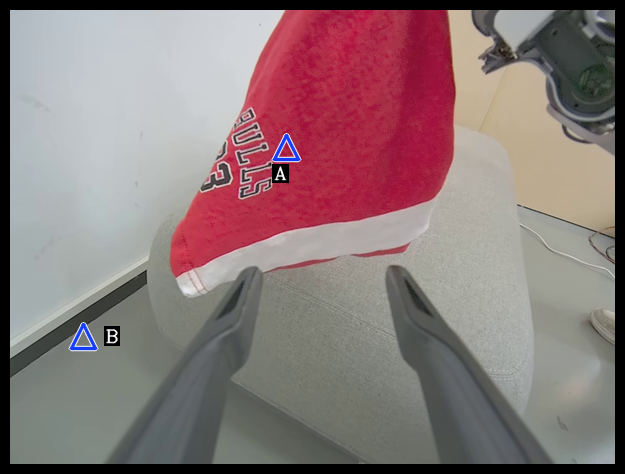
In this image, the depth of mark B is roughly 613 mm.
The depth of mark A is 212 mm.
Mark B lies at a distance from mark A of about 660 mm.
